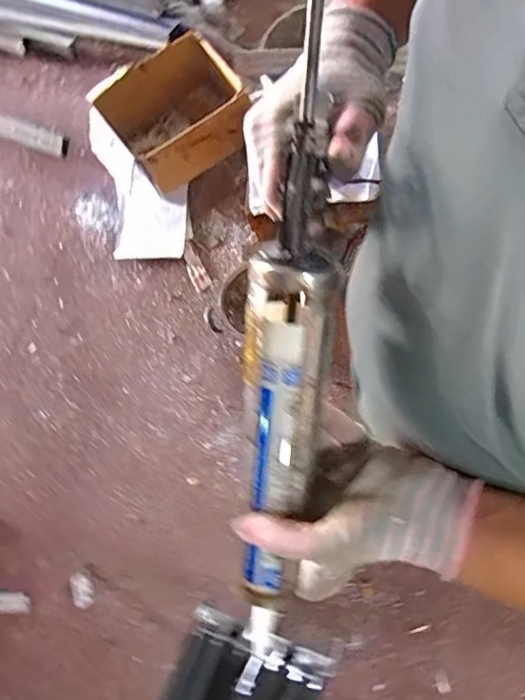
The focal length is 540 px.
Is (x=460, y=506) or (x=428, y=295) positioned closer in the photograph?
(x=428, y=295)

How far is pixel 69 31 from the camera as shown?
6.615 ft

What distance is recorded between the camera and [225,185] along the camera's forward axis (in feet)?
5.713

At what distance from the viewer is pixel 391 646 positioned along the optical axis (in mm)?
1249

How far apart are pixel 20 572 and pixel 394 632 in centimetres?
101.1

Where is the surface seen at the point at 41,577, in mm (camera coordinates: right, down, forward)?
(-592, 617, 1444)

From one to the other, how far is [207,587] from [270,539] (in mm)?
1204

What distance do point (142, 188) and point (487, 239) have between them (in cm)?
165.5

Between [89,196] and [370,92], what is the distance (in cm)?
161.6

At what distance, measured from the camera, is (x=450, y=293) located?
260 millimetres

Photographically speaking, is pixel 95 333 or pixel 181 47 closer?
pixel 95 333

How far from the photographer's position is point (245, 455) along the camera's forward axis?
1.448 m

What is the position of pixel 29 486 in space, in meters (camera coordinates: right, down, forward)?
(-0.653, 0.390, 1.544)

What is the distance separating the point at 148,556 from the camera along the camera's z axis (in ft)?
4.684

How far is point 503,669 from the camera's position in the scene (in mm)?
1218

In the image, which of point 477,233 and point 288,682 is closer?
point 477,233

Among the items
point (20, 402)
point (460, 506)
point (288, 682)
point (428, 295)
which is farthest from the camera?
point (20, 402)

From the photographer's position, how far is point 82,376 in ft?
5.159

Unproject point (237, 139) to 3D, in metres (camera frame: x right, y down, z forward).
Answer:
(-0.065, -0.615, 1.688)

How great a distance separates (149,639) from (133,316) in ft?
2.944

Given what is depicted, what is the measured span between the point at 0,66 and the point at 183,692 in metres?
2.132

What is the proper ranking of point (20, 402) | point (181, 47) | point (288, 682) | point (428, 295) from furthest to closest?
point (181, 47)
point (20, 402)
point (288, 682)
point (428, 295)

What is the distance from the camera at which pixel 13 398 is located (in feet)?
5.255
